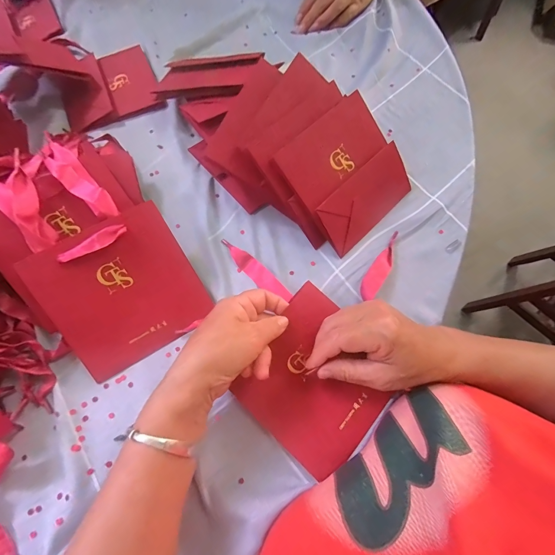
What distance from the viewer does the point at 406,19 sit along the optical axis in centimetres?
53.0

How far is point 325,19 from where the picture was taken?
0.494 metres

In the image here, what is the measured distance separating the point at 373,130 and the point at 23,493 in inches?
20.33

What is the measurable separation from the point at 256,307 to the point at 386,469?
0.167 meters

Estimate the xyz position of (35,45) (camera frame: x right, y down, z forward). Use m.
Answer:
(-0.389, -0.373, 0.477)

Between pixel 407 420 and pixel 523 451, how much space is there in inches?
3.01

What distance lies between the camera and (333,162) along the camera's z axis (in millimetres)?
339

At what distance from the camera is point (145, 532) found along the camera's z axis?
198 millimetres

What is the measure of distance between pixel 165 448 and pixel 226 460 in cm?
8.3

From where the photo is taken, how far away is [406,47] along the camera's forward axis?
505mm

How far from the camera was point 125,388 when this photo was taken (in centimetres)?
30.2

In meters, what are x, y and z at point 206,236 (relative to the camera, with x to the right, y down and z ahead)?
(-0.086, -0.049, 0.358)

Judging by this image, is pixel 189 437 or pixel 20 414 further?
pixel 20 414

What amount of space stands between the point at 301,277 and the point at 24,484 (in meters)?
0.330

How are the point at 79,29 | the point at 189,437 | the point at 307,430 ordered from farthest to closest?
1. the point at 79,29
2. the point at 307,430
3. the point at 189,437

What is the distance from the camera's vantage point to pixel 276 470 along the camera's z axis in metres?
0.273

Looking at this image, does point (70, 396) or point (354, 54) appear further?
point (354, 54)

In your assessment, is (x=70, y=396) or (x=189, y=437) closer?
(x=189, y=437)

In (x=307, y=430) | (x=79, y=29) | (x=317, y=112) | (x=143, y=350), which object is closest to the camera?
(x=307, y=430)

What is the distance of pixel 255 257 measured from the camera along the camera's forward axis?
351 millimetres

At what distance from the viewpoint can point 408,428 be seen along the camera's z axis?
24.2cm

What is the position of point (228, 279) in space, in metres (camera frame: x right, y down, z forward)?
(-0.056, 0.002, 0.341)

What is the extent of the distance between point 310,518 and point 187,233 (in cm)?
30.3
